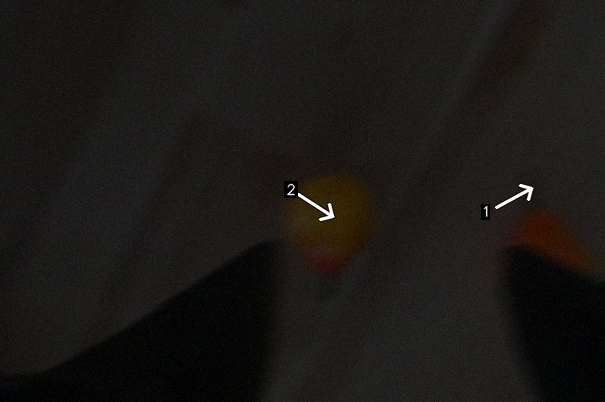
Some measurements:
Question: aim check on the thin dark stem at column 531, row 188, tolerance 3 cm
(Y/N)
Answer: N.

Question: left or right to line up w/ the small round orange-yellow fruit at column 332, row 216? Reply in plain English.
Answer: With respect to the fingers, the small round orange-yellow fruit at column 332, row 216 is located on the left.

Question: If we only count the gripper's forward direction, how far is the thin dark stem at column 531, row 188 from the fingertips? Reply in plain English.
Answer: The fingertips would come level with the thin dark stem at column 531, row 188 after a forward move of 9.5 cm.

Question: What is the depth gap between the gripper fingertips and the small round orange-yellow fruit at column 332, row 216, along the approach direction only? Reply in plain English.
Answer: Looking down the gripper's axis, the fingertips are behind the small round orange-yellow fruit at column 332, row 216 by 6.9 cm.

